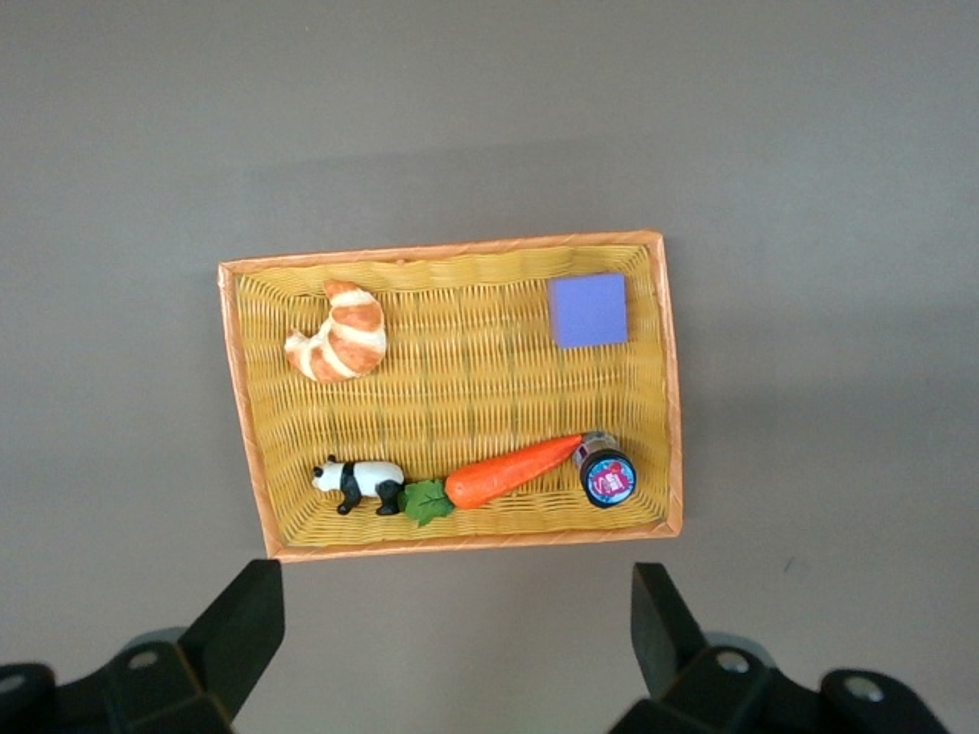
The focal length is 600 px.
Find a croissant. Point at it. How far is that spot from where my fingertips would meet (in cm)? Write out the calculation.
Where the fingertips would meet: at (457, 597), depth ≈ 16.4 cm
Croissant: at (348, 344), depth ≈ 54.2 cm
Ahead = object depth - fingertip depth = 54.2 - 16.4 = 37.8 cm
Right of the fingertips ≈ -12.3 cm
Down from the fingertips ≈ -8.9 cm
Total distance = √(ahead² + right² + down²) = √(37.8² + (-12.3)² + (-8.9)²) = 40.7 cm
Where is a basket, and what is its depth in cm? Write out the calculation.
Position in the image: (474, 383)
Edge pixels: (239, 413), (677, 381)
Size in pixels = √((677 - 239)² + (413 - 381)²) = 439 px
Real size ≈ 39.8 cm
Distance = focal length × real size / size in pixels = 600 × 39.8 / 439 = 54.4 cm
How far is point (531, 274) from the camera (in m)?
0.567
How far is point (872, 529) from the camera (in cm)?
62.5
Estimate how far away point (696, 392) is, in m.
0.603
